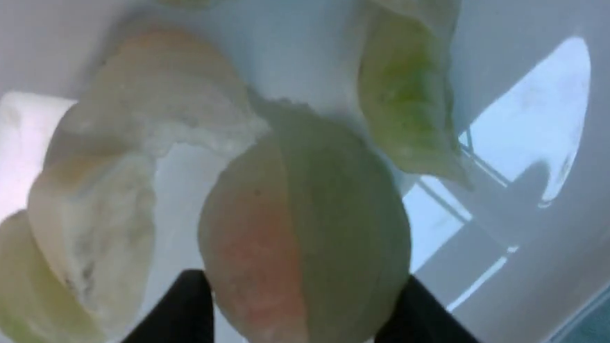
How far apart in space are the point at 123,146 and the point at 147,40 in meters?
0.026

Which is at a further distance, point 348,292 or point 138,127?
point 138,127

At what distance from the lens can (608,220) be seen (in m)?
0.212

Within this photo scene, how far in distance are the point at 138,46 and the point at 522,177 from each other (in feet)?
0.399

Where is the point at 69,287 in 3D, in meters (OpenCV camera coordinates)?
(-0.060, 0.030, 0.160)

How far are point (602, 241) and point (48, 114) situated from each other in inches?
7.03

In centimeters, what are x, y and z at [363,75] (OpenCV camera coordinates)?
(1.6, -2.6, 16.7)

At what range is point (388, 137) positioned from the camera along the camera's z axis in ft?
0.567

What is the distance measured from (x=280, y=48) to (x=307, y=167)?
0.054 m

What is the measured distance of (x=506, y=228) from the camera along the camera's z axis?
20.3cm

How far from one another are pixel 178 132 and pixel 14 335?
7.4 centimetres

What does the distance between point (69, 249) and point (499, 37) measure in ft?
0.420

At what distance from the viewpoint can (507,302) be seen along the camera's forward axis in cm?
21.4

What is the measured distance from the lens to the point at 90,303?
15.8cm

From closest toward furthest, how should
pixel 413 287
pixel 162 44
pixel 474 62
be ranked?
pixel 413 287 < pixel 162 44 < pixel 474 62

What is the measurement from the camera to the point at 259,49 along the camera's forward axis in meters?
0.157

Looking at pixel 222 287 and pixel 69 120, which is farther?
pixel 69 120

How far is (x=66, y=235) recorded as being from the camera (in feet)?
0.496

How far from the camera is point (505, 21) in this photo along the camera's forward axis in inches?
6.95

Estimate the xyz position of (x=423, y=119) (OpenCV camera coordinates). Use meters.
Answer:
(0.032, -0.014, 0.171)

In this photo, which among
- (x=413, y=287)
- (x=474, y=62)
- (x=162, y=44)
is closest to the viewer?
(x=413, y=287)

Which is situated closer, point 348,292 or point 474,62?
point 348,292

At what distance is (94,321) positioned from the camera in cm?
16.5
